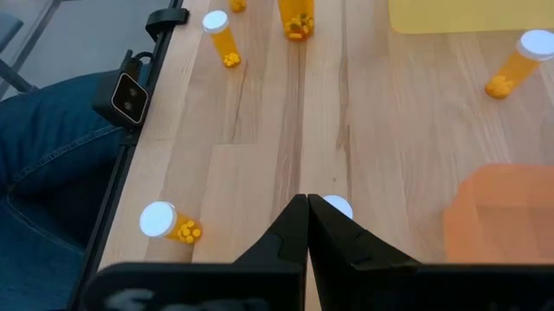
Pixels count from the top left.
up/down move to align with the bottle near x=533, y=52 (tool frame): Up by 5.6 cm
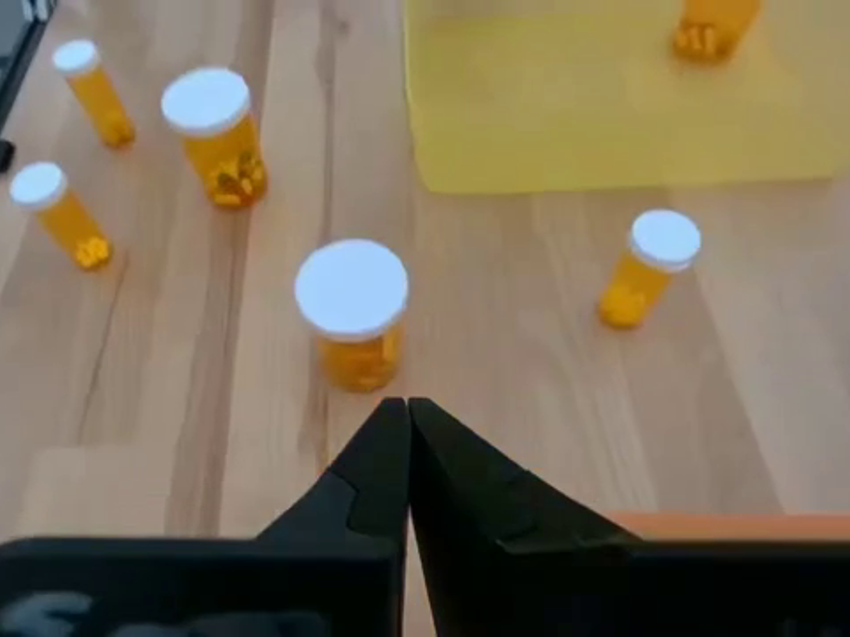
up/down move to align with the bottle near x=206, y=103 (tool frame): Up by 5.7 cm
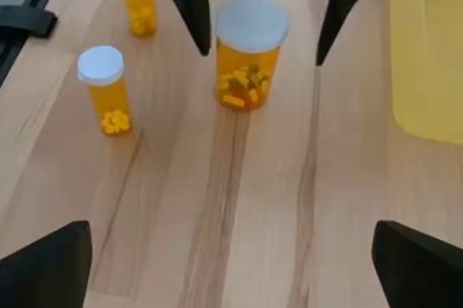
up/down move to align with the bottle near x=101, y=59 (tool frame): Up by 2.2 cm
